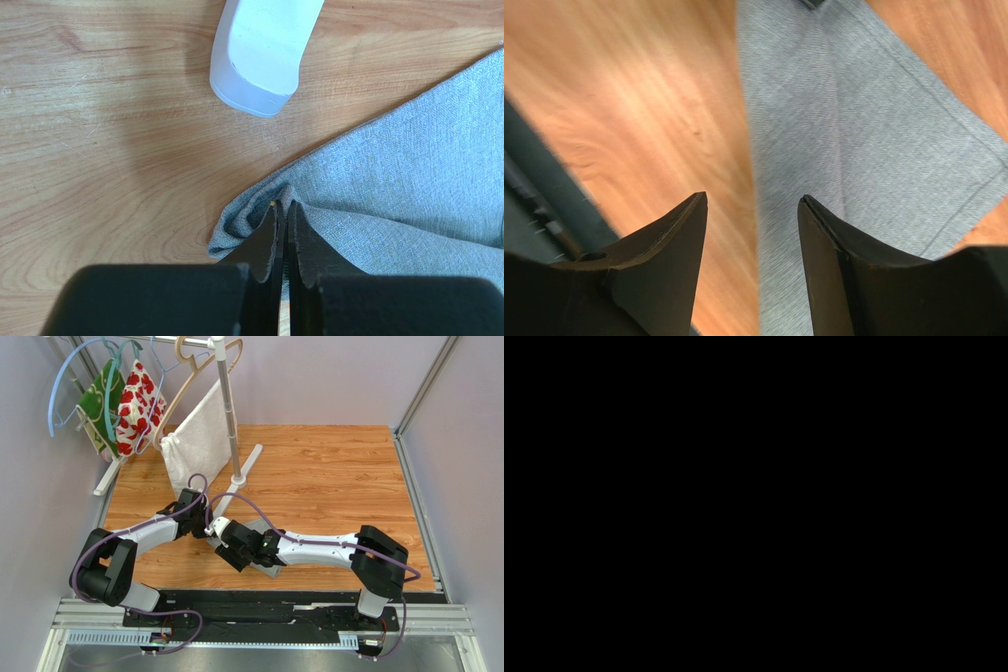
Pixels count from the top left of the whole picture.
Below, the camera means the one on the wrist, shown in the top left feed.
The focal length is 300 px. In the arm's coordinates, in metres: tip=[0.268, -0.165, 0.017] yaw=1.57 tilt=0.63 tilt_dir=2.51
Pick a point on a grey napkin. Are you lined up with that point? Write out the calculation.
Grey napkin: at (434, 161)
Going straight down, the gripper lands at: (278, 200)
Gap right in the picture ~ 0.108 m
Gap up in the picture ~ 0.007 m
Picture right, in the arm's axes = (cos(yaw), sin(yaw)) = (cos(1.57), sin(1.57)) = (0.001, 1.000)
Picture up, in the arm's axes = (-sin(yaw), cos(yaw)) = (-1.000, 0.001)
Move = gap right * picture right + gap up * picture up = 0.108 * (0.001, 1.000) + 0.007 * (-1.000, 0.001) = (-0.007, 0.108) m
Goal = tip + move = (0.268, -0.165) + (-0.007, 0.108) = (0.261, -0.057) m
Distance to move = sqrt((-0.007)**2 + 0.108**2) = 0.108 m
Lined up (within 0.02 m)? 0.108 >= 0.02, so no
